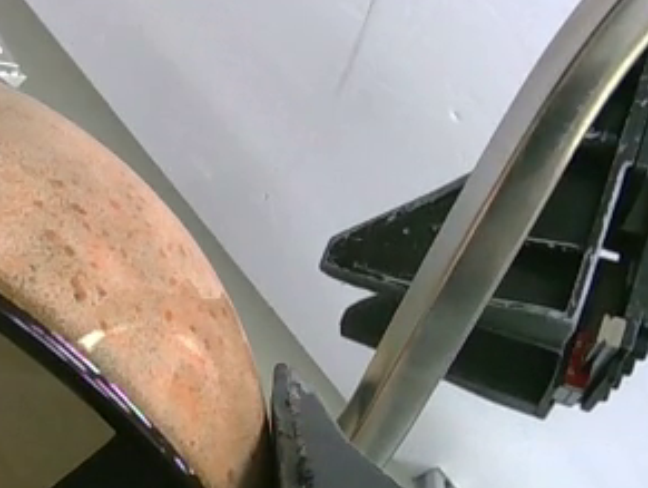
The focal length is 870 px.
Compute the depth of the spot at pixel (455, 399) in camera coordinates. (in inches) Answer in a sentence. From the viewpoint of this photo, the spot at pixel (455, 399) is 25.7 in away.
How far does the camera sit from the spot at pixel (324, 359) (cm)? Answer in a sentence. The range from the camera to the spot at pixel (324, 359) is 63.5 cm.
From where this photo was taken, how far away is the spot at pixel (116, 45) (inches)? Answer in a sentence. From the viewpoint of this photo, the spot at pixel (116, 45) is 22.5 in away.
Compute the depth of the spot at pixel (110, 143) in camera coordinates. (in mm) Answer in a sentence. In this image, the depth of the spot at pixel (110, 143) is roughly 521 mm.
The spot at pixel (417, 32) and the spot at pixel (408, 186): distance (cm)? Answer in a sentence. A string stretched from the spot at pixel (417, 32) to the spot at pixel (408, 186) would measure 10.0 cm.
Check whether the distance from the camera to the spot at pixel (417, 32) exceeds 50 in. Nope.
